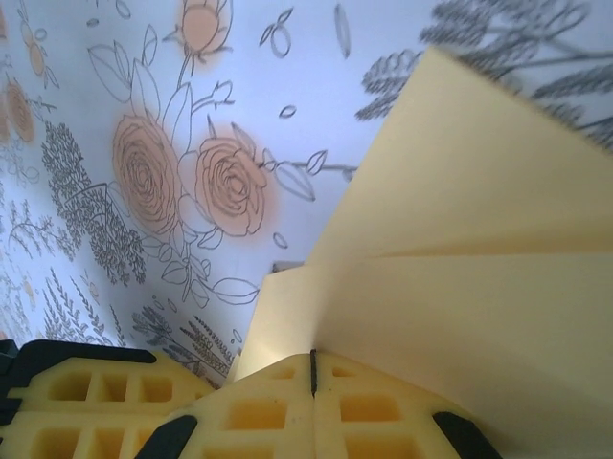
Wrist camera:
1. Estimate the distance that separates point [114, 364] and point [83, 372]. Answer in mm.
9 mm
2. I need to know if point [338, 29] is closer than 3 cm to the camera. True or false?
False
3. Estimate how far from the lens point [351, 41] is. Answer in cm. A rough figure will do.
6 cm
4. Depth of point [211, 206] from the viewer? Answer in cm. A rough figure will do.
10 cm
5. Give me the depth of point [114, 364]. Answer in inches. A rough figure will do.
5 in
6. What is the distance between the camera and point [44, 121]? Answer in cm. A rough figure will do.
16 cm
